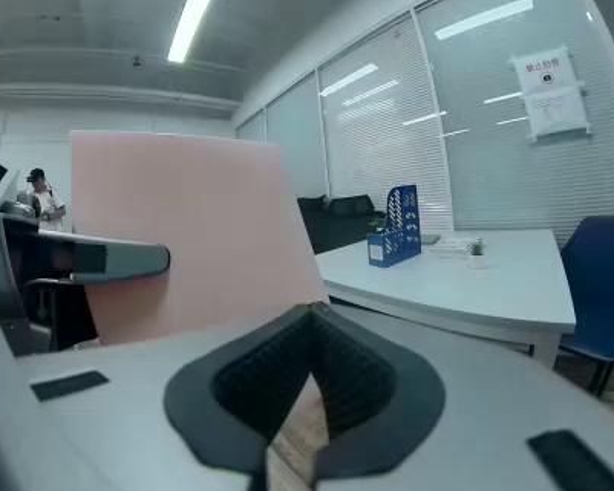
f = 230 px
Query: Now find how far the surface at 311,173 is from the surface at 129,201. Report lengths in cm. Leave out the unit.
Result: 222.1
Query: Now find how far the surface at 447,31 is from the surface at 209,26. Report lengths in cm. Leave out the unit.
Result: 316.4
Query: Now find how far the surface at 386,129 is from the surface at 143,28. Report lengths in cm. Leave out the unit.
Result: 373.5
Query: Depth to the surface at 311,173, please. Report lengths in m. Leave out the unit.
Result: 2.265
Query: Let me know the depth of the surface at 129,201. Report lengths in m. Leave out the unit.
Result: 0.165
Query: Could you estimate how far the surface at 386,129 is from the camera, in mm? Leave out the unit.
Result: 1518
